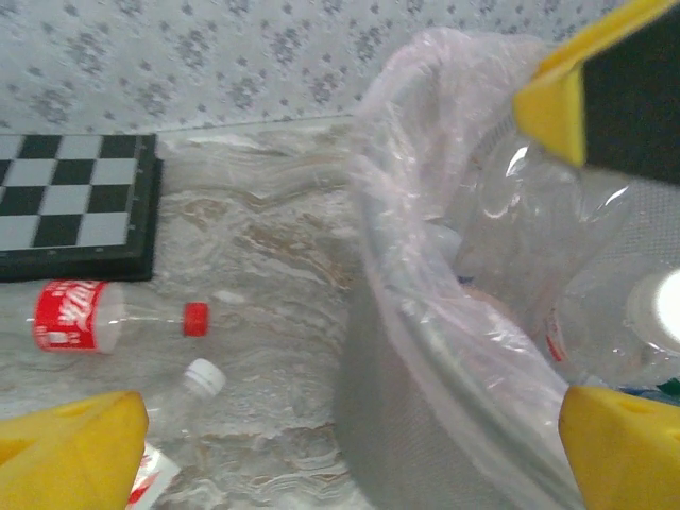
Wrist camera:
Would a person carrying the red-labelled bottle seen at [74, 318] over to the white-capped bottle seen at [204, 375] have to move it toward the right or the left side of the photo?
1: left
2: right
2
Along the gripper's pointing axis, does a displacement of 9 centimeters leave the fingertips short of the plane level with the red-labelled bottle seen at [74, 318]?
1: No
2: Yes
2
